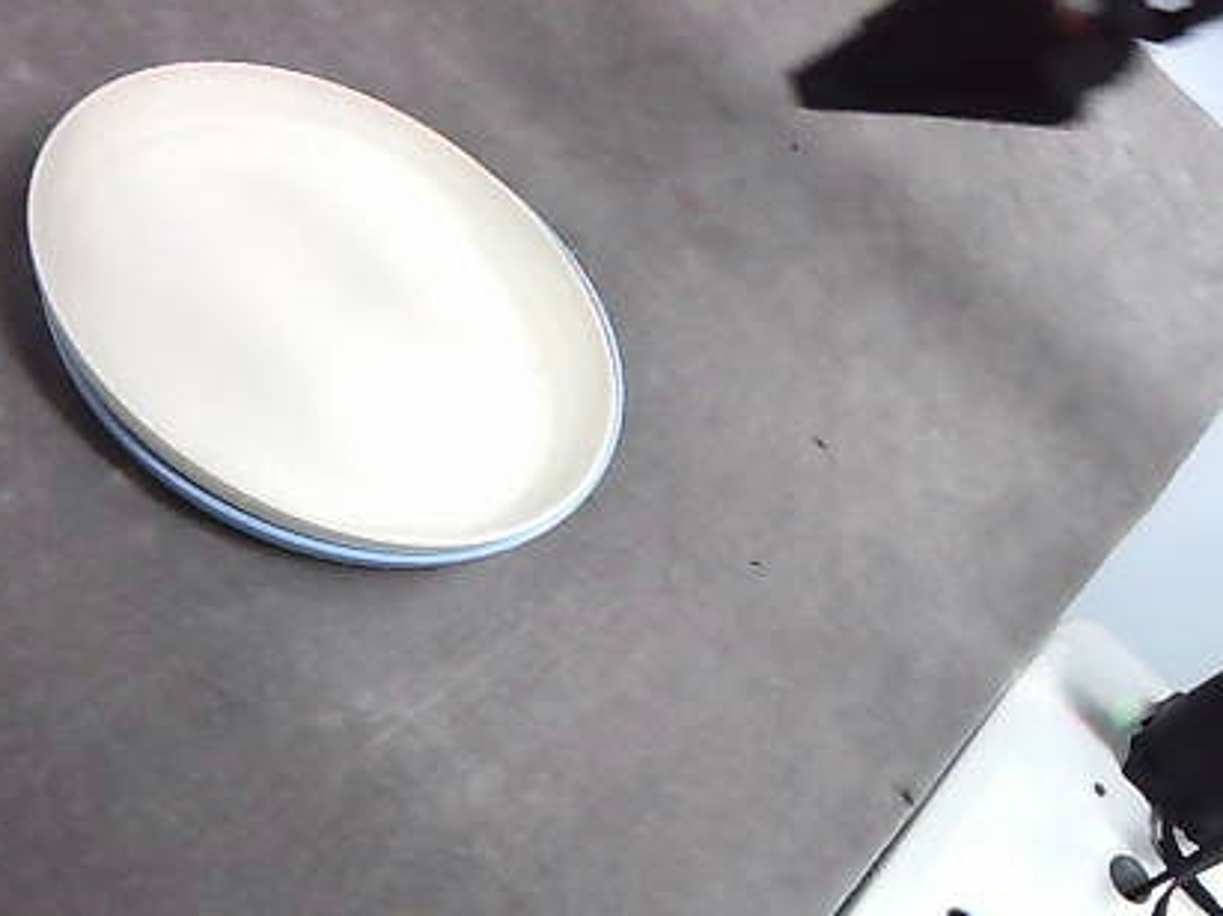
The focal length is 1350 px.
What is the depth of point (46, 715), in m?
0.379
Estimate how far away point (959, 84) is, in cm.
45.2
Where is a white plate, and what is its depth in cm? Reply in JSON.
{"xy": [316, 301], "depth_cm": 49.0}
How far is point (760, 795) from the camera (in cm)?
47.7
